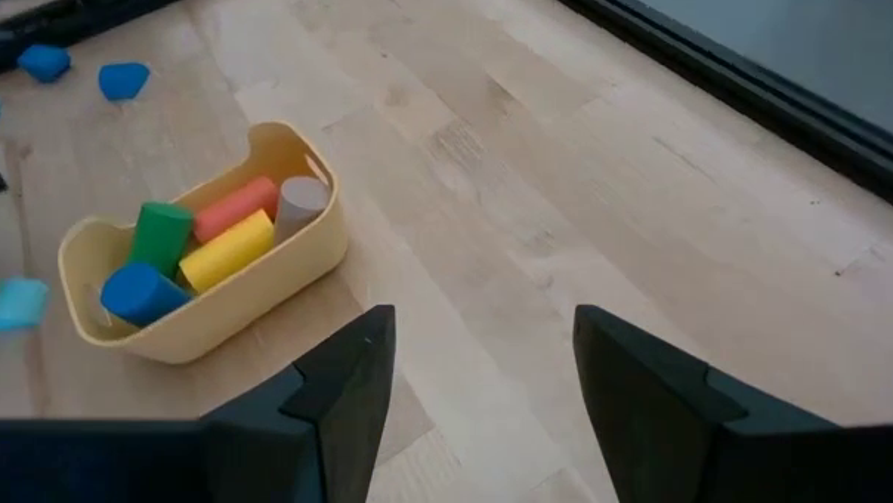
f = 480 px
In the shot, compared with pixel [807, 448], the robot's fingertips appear higher.
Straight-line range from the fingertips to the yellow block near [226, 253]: 23.3 cm.
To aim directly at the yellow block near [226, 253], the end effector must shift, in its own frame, down.
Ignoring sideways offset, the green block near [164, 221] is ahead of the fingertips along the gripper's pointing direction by 17.3 cm.
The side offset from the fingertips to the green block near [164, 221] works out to 17.5 cm to the left.
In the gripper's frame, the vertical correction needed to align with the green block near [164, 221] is 3.5 cm down.
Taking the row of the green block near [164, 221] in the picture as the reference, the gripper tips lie below it.
